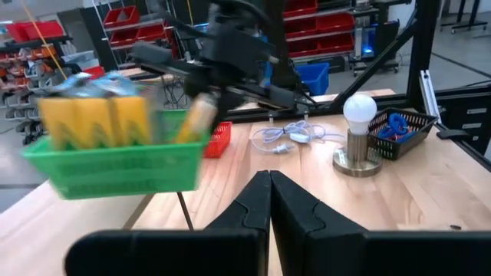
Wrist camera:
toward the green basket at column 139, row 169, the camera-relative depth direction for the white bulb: closer
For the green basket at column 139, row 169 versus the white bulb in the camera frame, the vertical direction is down.
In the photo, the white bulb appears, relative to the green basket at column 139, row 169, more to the right.
